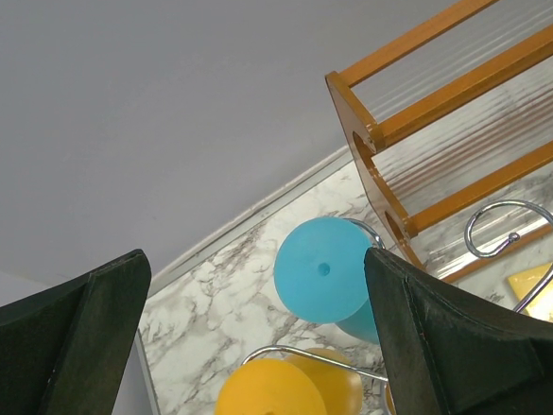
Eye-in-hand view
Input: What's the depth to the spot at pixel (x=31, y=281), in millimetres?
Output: 607
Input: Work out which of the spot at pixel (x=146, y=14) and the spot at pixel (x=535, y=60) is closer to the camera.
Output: spot at pixel (x=535, y=60)
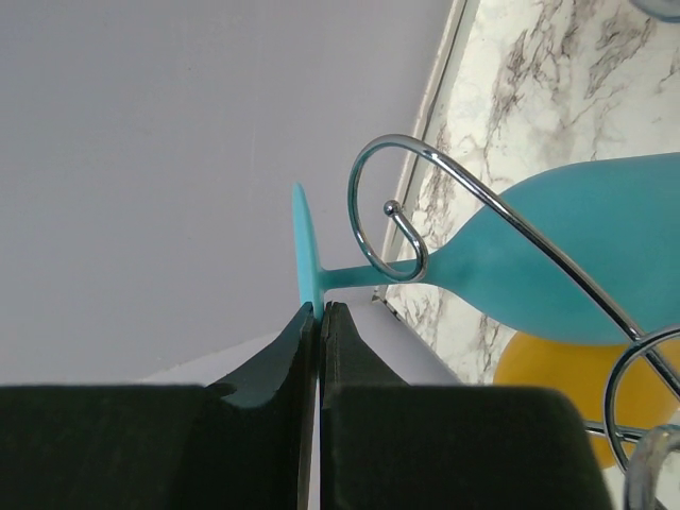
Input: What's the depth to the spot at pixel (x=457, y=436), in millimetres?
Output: 31
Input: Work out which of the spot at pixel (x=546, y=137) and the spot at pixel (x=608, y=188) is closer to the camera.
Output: spot at pixel (x=608, y=188)
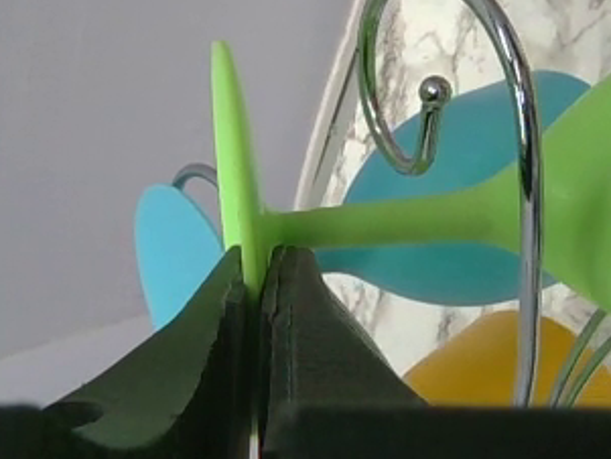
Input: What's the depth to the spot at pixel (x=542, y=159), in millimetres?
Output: 160
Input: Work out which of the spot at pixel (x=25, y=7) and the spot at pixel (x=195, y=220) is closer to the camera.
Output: spot at pixel (x=195, y=220)
